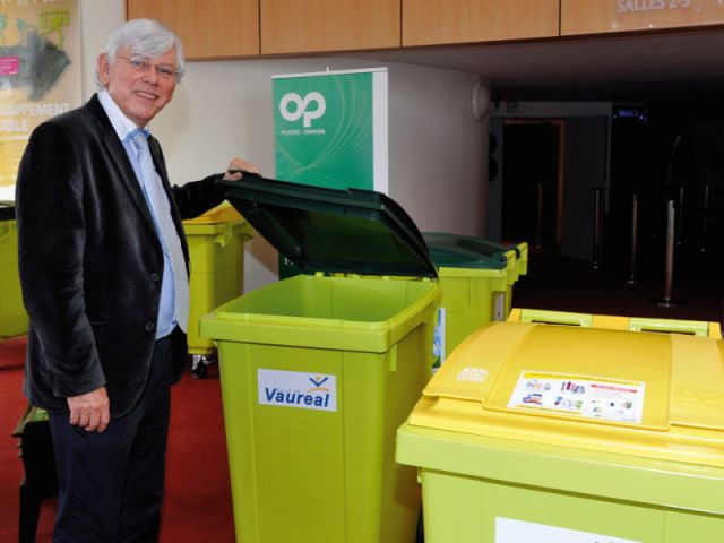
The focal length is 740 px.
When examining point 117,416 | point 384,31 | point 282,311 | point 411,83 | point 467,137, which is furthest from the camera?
point 467,137

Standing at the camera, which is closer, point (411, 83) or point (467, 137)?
point (411, 83)

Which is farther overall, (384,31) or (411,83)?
(411,83)

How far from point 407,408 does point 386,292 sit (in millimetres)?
448

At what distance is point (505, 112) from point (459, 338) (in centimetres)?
744

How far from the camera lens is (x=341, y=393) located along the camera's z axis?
1805 millimetres

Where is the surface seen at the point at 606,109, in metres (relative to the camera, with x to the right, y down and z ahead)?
(3.21, -2.13, 9.71)

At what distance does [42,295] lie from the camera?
1555 millimetres

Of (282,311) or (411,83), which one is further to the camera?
(411,83)

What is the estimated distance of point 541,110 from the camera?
9.67 metres

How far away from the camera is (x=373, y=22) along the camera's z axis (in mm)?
4316

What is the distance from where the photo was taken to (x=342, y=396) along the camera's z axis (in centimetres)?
181

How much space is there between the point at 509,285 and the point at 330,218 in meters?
1.01

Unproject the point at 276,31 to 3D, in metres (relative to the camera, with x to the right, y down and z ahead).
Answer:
(-0.52, -1.47, 4.52)

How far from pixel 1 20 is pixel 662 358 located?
4983 millimetres

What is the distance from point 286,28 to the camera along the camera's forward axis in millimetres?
4496

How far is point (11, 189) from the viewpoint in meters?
5.18

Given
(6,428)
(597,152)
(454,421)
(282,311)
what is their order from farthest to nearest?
1. (597,152)
2. (6,428)
3. (282,311)
4. (454,421)

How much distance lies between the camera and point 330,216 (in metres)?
2.08

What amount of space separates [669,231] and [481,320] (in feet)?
13.8

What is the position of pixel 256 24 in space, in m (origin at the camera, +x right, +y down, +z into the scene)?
(-0.65, -1.51, 4.54)

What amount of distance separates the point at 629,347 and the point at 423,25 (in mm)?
3190

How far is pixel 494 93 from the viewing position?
330 inches
